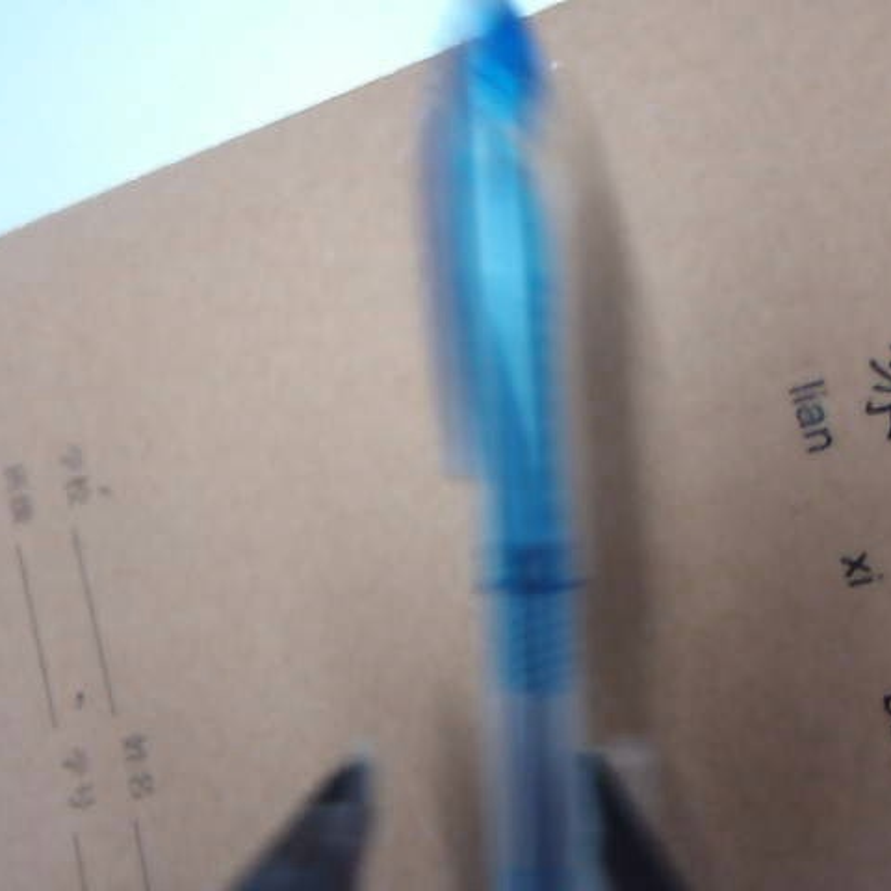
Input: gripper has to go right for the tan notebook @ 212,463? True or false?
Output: False.
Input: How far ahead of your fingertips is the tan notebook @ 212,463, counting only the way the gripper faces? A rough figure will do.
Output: Around 6 cm.
